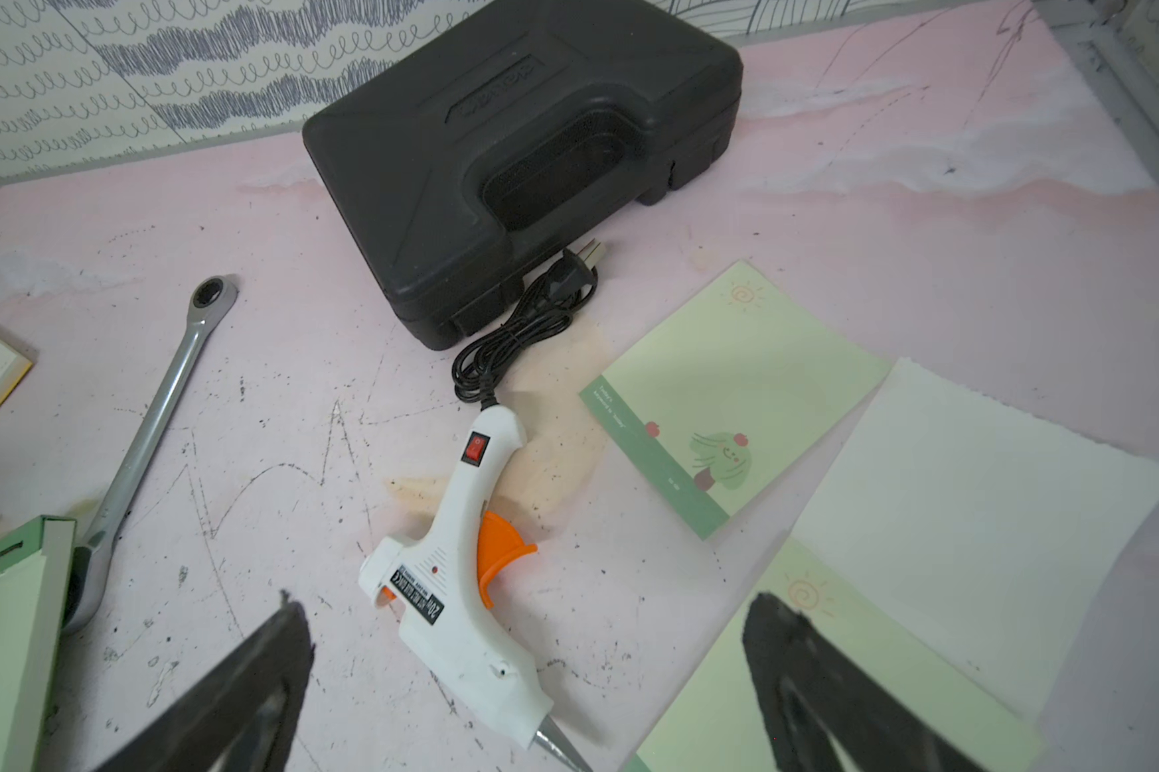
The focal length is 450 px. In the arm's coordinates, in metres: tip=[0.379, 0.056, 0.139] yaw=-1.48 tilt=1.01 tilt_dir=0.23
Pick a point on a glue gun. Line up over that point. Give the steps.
Glue gun: pixel (437, 570)
Going straight down, the gripper lands at: (582, 639)
Error right in the picture ≈ -0.062 m
Error up in the picture ≈ 0.025 m
Picture right, in the arm's axes = (cos(yaw), sin(yaw)) = (cos(-1.48), sin(-1.48)) = (0.091, -0.996)
Picture up, in the arm's axes = (-sin(yaw), cos(yaw)) = (0.996, 0.091)
Move = error right × picture right + error up × picture up = -0.062 × (0.091, -0.996) + 0.025 × (0.996, 0.091) = (0.019, 0.064) m
Target = tip + move = (0.379, 0.056) + (0.019, 0.064) = (0.398, 0.120) m
Distance to move = √(0.019² + 0.064²) = 0.067 m
Lined up before moving (within 0.02 m)? 0.067 ≥ 0.02, so no
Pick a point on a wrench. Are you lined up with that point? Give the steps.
Wrench: pixel (212, 302)
Going straight down, the gripper lands at: (582, 639)
Error right in the picture ≈ -0.264 m
Error up in the picture ≈ 0.205 m
Picture right, in the arm's axes = (cos(yaw), sin(yaw)) = (cos(-1.48), sin(-1.48)) = (0.091, -0.996)
Picture up, in the arm's axes = (-sin(yaw), cos(yaw)) = (0.996, 0.091)
Move = error right × picture right + error up × picture up = -0.264 × (0.091, -0.996) + 0.205 × (0.996, 0.091) = (0.180, 0.282) m
Target = tip + move = (0.379, 0.056) + (0.180, 0.282) = (0.559, 0.338) m
Distance to move = √(0.180² + 0.282²) = 0.335 m
Lined up (within 0.02 m)? 0.335 ≥ 0.02, so no
